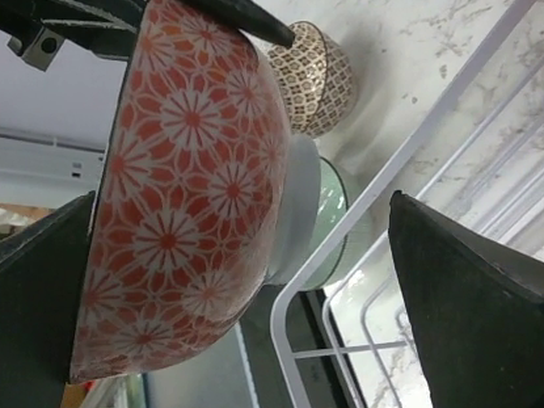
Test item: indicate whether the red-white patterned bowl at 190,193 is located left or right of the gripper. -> left
